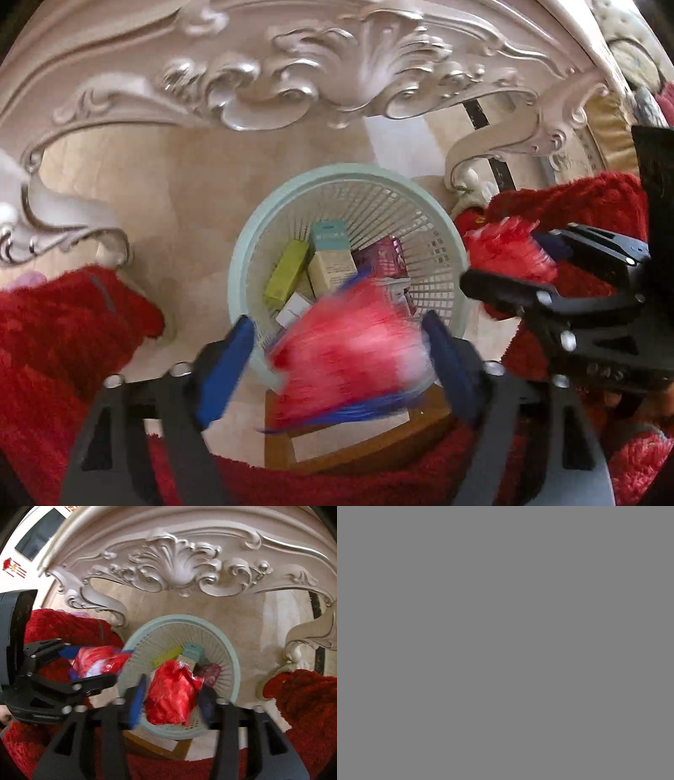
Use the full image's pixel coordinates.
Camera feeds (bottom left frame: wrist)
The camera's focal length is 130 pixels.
dist the crumpled red wrapper located at (170, 695) to the spot at pixel (224, 594) (centimeters)?
17.0
Range to the spot at pixel (83, 564) (centimeters)?
18.7
What's the z-distance of the crumpled red wrapper located at (170, 695) from the camera (centimeters)?
8.8
Based on this photo, what's the distance between the spot at pixel (206, 647) and the spot at pixel (83, 564) (centimeters)?
34.2
Is it the case that the spot at pixel (217, 689) is closer to the camera than the spot at pixel (262, 575)? True or false?
False.
